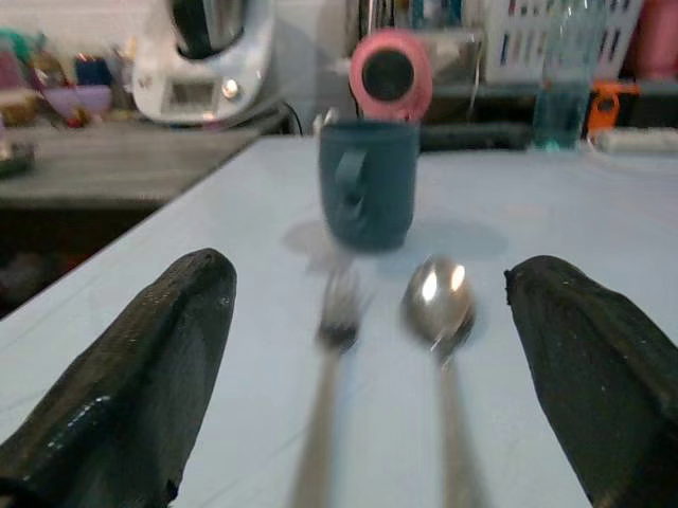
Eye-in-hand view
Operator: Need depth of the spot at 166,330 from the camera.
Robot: 6.8 cm
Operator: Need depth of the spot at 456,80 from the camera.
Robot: 72.3 cm
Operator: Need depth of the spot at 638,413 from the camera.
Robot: 6.0 cm
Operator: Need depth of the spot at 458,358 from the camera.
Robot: 21.7 cm
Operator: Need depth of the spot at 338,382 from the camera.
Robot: 20.6 cm
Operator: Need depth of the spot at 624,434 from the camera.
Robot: 6.3 cm
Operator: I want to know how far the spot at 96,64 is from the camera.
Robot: 105.9 cm
